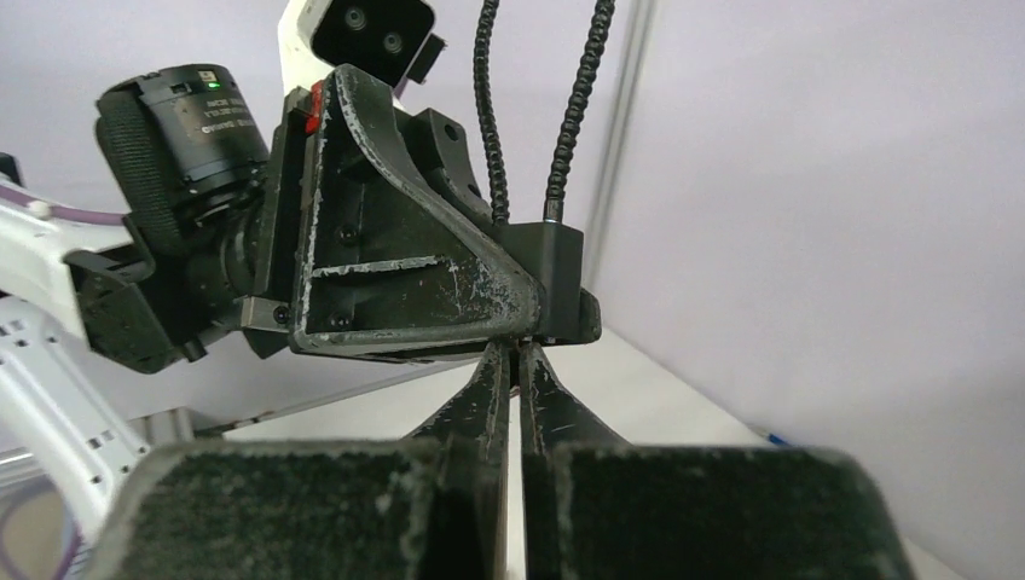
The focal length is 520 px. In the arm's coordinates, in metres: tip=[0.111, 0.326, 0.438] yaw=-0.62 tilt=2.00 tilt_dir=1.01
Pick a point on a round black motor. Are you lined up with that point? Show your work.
Round black motor: pixel (183, 145)
Where the gripper would land, going straight down: (514, 353)
Error right in the image ≈ -0.145 m
Error up in the image ≈ 0.097 m
Image right, in the arm's axes = (cos(yaw), sin(yaw)) = (cos(-0.62), sin(-0.62)) = (0.814, -0.581)
Image up, in the arm's axes = (-sin(yaw), cos(yaw)) = (0.581, 0.814)
Move = error right × image right + error up × image up = -0.145 × (0.814, -0.581) + 0.097 × (0.581, 0.814) = (-0.062, 0.163) m
New position = tip + move = (0.111, 0.326) + (-0.062, 0.163) = (0.049, 0.489) m
Distance to move = √((-0.062)² + 0.163²) = 0.174 m
Lined up (within 0.02 m)? 0.174 ≥ 0.02, so no
